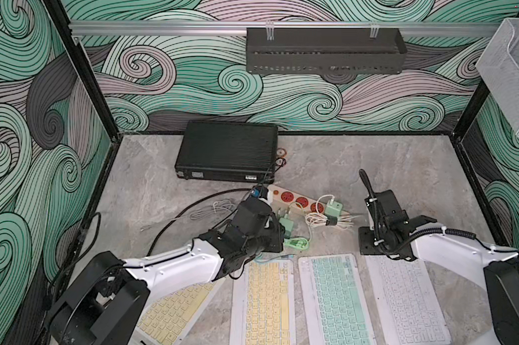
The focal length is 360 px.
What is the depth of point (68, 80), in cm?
101.9
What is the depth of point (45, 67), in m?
0.91
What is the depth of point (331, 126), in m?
1.27
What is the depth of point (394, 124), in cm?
125.9
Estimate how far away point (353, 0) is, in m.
0.93
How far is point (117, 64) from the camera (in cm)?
107.8
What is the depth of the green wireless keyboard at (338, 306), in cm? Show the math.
Edges: (307, 311), (368, 302)
Physical size ~ 14.8 cm
Apparent size = sqrt((368 - 307)**2 + (311 - 302)**2) = 62 px
Distance from the camera = focal length * physical size / apparent size = 360 * 14.8 / 62 = 85.9 cm
